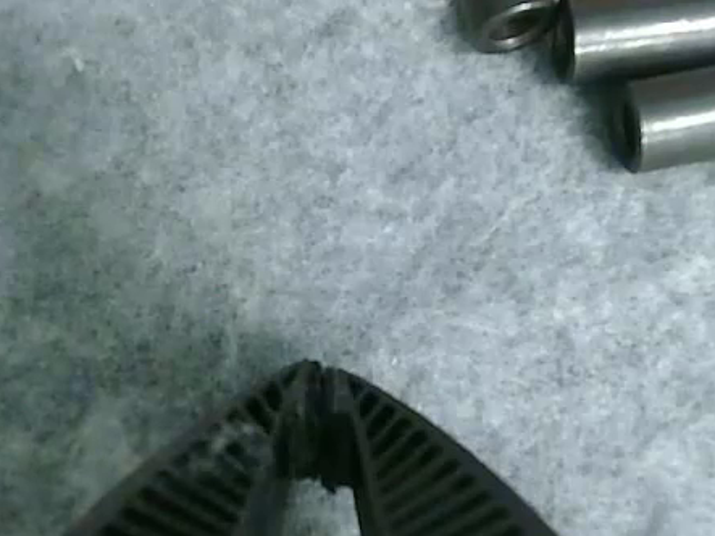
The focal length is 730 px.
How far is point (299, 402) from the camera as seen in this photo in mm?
111

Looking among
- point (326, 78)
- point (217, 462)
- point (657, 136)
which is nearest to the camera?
point (217, 462)

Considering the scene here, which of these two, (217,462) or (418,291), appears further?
(418,291)

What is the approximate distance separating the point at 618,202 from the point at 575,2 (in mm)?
39

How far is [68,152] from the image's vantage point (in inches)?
6.07

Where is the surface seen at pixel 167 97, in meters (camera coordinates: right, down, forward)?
(-0.040, -0.036, 0.155)

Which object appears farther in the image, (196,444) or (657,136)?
(657,136)

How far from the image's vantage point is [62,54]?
0.160 metres

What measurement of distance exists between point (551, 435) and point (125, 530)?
77 millimetres

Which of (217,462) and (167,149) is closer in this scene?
(217,462)

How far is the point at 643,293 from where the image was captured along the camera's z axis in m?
0.135

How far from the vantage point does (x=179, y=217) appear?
0.488ft

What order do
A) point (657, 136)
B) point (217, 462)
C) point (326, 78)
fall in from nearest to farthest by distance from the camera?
point (217, 462)
point (657, 136)
point (326, 78)

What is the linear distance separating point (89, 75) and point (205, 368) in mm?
70

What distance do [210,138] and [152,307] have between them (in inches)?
1.45

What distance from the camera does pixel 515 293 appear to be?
0.453 feet

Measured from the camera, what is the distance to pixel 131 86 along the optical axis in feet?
0.513

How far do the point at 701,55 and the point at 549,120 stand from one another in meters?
0.031

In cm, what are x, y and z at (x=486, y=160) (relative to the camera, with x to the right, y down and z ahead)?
(2.6, -2.1, 14.4)

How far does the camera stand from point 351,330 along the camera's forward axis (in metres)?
0.140

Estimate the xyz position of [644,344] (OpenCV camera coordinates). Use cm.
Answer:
(5.3, 1.4, 13.4)

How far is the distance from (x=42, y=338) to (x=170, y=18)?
7.3 centimetres

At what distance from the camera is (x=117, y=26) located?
160 millimetres
